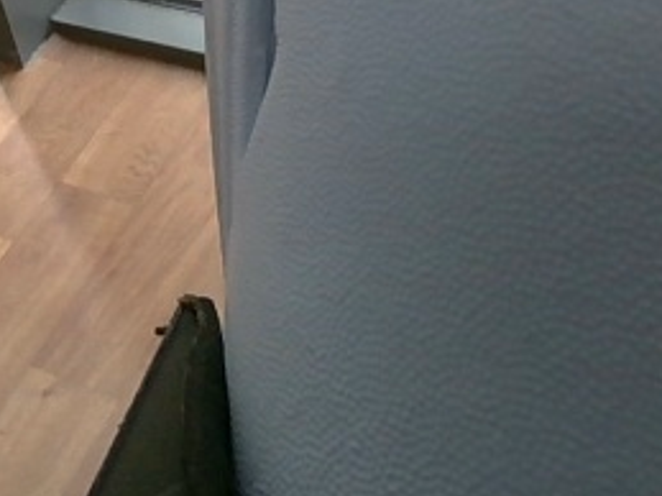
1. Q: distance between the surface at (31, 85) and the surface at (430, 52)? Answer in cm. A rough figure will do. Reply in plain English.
Around 122 centimetres.
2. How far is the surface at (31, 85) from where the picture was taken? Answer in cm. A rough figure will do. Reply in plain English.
It's roughly 122 centimetres from the lens.
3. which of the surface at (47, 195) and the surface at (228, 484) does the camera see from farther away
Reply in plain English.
The surface at (47, 195) is more distant.
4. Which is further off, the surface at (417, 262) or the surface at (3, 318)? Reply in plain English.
The more distant is the surface at (3, 318).
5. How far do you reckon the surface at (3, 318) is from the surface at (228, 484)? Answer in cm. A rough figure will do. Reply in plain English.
About 98 centimetres.
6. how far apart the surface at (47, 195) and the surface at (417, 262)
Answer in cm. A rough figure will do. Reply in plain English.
I'd say 108 centimetres.
